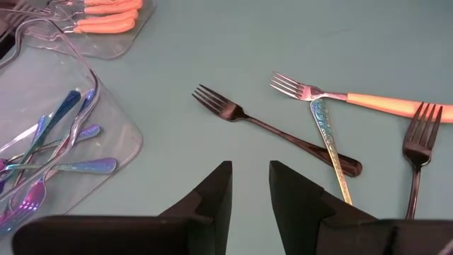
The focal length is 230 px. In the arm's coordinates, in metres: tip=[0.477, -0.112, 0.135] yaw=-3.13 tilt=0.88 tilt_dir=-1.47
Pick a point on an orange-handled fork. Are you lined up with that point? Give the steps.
Orange-handled fork: at (401, 107)
Going straight down, the gripper lands at: (254, 217)
Gap right in the picture: about 0.167 m
Gap up in the picture: about 0.107 m
Picture right, in the arm's axes = (cos(yaw), sin(yaw)) = (cos(-3.13), sin(-3.13)) = (-1.000, -0.012)
Picture up, in the arm's axes = (-sin(yaw), cos(yaw)) = (0.012, -1.000)
Move = gap right * picture right + gap up * picture up = 0.167 * (-1.000, -0.012) + 0.107 * (0.012, -1.000) = (-0.166, -0.109) m
Goal = tip + move = (0.477, -0.112) + (-0.166, -0.109) = (0.311, -0.221) m
Distance to move = sqrt((-0.166)^2 + (-0.109)^2) = 0.199 m
Lined up (within 0.02 m)? 0.199 >= 0.02, so no
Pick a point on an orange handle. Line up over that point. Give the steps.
Orange handle: at (114, 27)
Going straight down, the gripper lands at: (254, 217)
Gap right in the picture: about -0.214 m
Gap up in the picture: about 0.296 m
Picture right, in the arm's axes = (cos(yaw), sin(yaw)) = (cos(-3.13), sin(-3.13)) = (-1.000, -0.012)
Picture up, in the arm's axes = (-sin(yaw), cos(yaw)) = (0.012, -1.000)
Move = gap right * picture right + gap up * picture up = -0.214 * (-1.000, -0.012) + 0.296 * (0.012, -1.000) = (0.218, -0.293) m
Goal = tip + move = (0.477, -0.112) + (0.218, -0.293) = (0.695, -0.405) m
Distance to move = sqrt(0.218^2 + (-0.293)^2) = 0.365 m
Lined up already (within 0.02 m)? 0.365 >= 0.02, so no
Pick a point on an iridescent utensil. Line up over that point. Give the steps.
Iridescent utensil: at (318, 105)
Going straight down, the gripper lands at: (254, 217)
Gap right in the picture: about 0.083 m
Gap up in the picture: about 0.123 m
Picture right, in the arm's axes = (cos(yaw), sin(yaw)) = (cos(-3.13), sin(-3.13)) = (-1.000, -0.012)
Picture up, in the arm's axes = (-sin(yaw), cos(yaw)) = (0.012, -1.000)
Move = gap right * picture right + gap up * picture up = 0.083 * (-1.000, -0.012) + 0.123 * (0.012, -1.000) = (-0.082, -0.124) m
Goal = tip + move = (0.477, -0.112) + (-0.082, -0.124) = (0.395, -0.236) m
Distance to move = sqrt((-0.082)^2 + (-0.124)^2) = 0.149 m
Lined up already (within 0.02 m)? 0.149 >= 0.02, so no
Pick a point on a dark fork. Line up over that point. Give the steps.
Dark fork: at (224, 108)
Going straight down, the gripper lands at: (254, 217)
Gap right in the picture: about -0.031 m
Gap up in the picture: about 0.127 m
Picture right, in the arm's axes = (cos(yaw), sin(yaw)) = (cos(-3.13), sin(-3.13)) = (-1.000, -0.012)
Picture up, in the arm's axes = (-sin(yaw), cos(yaw)) = (0.012, -1.000)
Move = gap right * picture right + gap up * picture up = -0.031 * (-1.000, -0.012) + 0.127 * (0.012, -1.000) = (0.033, -0.127) m
Goal = tip + move = (0.477, -0.112) + (0.033, -0.127) = (0.510, -0.239) m
Distance to move = sqrt(0.033^2 + (-0.127)^2) = 0.131 m
Lined up already (within 0.02 m)? 0.131 >= 0.02, so no
